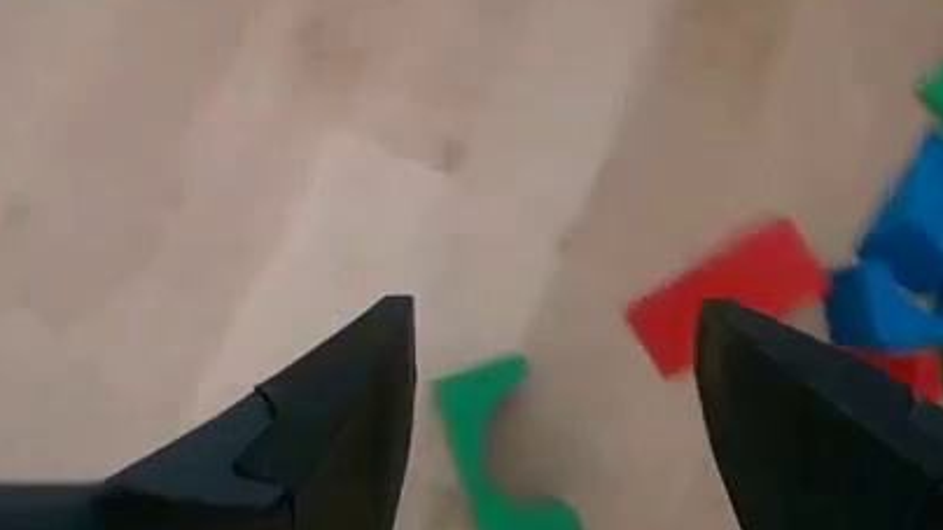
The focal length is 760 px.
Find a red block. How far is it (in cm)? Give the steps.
Pixel: (762, 272)
Edge pixels: (640, 339), (807, 252)
Apparent size = √((807 - 640)² + (339 - 252)²) = 188 px
Real size ≈ 6.4 cm
Distance from the camera = focal length · real size / apparent size = 760 · 6.4 / 188 = 25.9 cm
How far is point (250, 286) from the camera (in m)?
0.259
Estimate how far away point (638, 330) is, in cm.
27.0
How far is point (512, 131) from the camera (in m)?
0.282
